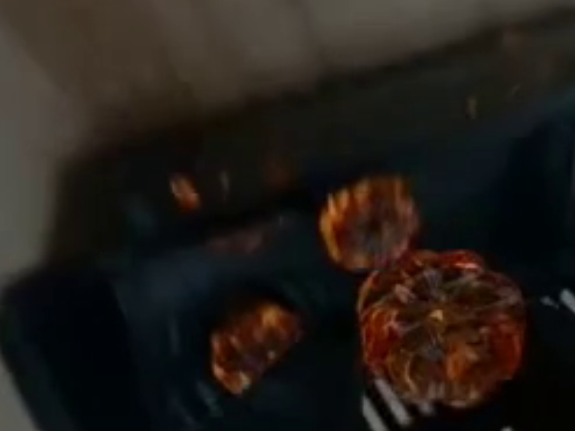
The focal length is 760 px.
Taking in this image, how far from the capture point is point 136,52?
140 millimetres

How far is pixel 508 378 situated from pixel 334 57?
8.3 centimetres

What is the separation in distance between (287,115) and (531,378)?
0.073 m

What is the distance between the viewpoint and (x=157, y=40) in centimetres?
14.0

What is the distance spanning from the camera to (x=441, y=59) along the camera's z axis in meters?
0.163

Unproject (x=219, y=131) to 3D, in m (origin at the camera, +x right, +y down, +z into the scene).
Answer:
(-0.012, -0.016, 0.147)

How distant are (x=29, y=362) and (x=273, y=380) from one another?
3.2cm

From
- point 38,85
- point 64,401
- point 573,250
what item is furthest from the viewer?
point 573,250

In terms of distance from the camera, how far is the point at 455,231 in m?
0.194

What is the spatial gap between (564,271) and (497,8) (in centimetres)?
8.9

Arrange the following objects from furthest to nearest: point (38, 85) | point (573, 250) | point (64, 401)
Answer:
point (573, 250) > point (38, 85) > point (64, 401)

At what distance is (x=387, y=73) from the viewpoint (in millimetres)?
160

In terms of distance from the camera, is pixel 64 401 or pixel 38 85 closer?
pixel 64 401

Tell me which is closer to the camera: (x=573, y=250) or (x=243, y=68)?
(x=243, y=68)

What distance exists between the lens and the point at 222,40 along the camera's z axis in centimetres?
14.5

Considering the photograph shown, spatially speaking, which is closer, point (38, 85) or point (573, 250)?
point (38, 85)

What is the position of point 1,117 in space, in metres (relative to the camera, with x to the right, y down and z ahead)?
(-0.049, -0.017, 0.136)

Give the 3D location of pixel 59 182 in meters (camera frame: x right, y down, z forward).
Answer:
(-0.042, -0.006, 0.147)

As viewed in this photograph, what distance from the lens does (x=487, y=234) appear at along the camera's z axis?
200mm

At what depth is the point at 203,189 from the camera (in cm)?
11.2

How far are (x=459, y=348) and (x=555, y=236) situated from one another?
5.17 inches

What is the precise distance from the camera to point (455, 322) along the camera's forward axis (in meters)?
0.094

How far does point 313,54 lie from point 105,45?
41 millimetres
